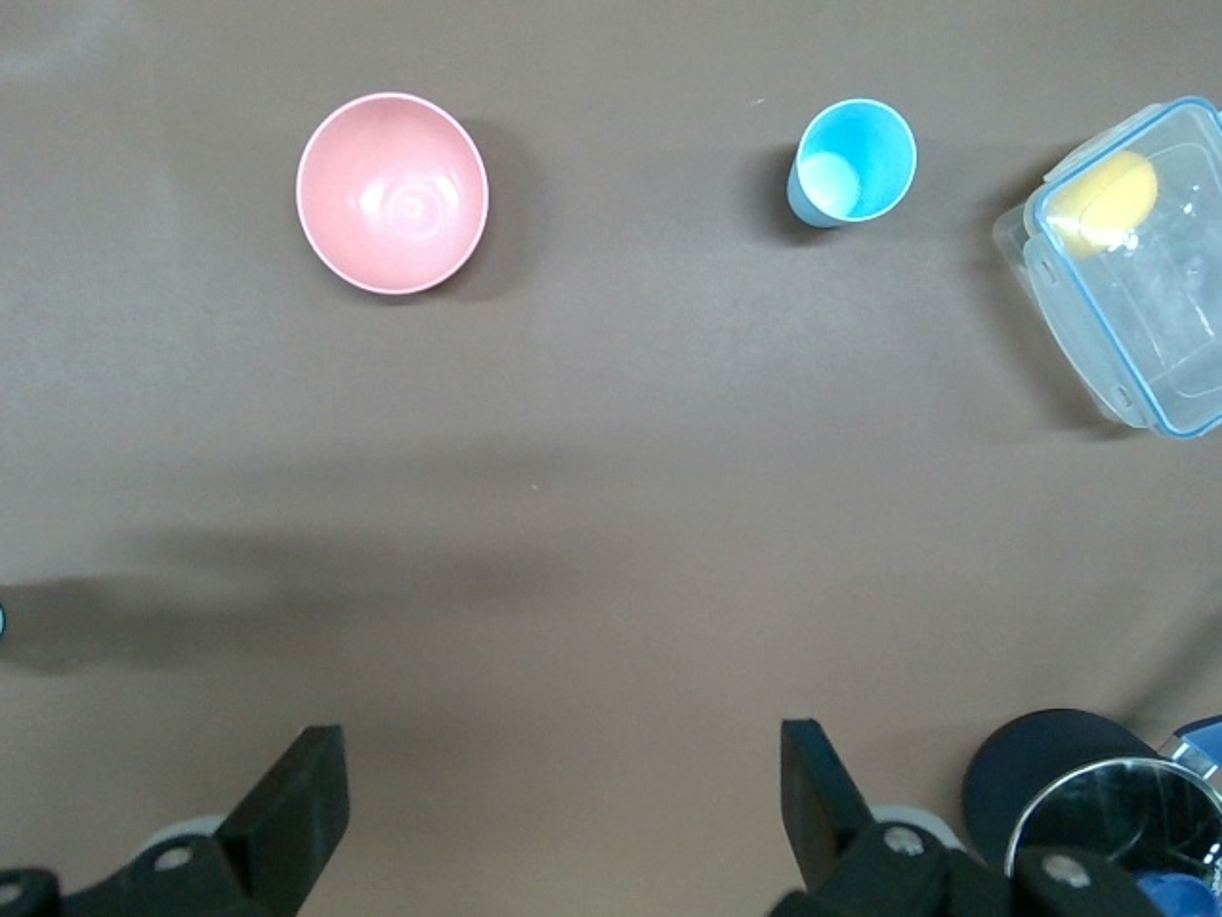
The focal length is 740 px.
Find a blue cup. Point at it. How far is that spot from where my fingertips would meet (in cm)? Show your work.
Where the fingertips would meet: at (566, 730), depth ≈ 16.4 cm
Blue cup: at (854, 163), depth ≈ 53.5 cm
Ahead = object depth − fingertip depth = 53.5 − 16.4 = 37.1 cm
Right of the fingertips ≈ 18.5 cm
Down from the fingertips ≈ -27.7 cm
Total distance = √(ahead² + right² + down²) = √(37.1² + 18.5² + (-27.7)²) = 49.9 cm
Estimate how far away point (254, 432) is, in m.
0.586
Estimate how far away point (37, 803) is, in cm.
63.1
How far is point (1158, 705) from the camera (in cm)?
59.5
